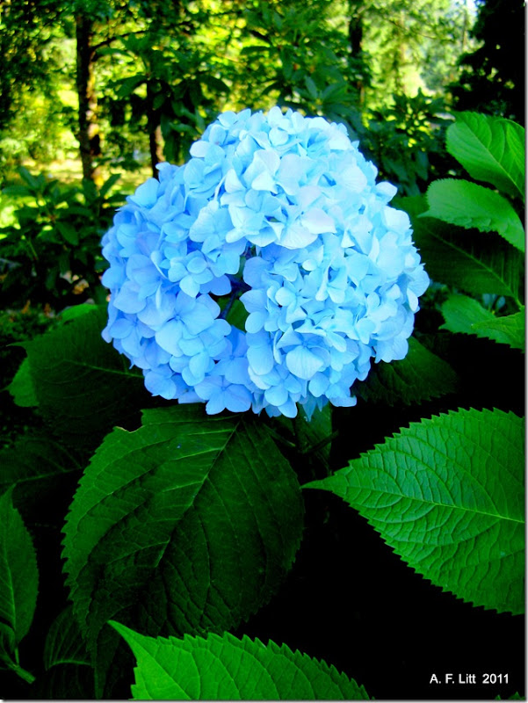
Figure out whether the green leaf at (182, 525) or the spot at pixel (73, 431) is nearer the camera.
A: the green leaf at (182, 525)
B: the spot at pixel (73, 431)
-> A
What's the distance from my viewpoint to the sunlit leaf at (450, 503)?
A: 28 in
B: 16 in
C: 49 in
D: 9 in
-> B
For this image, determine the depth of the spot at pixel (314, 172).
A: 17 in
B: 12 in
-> A
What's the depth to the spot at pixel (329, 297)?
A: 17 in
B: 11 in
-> A
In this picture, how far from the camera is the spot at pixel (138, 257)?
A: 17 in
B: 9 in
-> A
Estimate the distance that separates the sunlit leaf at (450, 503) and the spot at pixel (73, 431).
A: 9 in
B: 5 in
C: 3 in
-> A
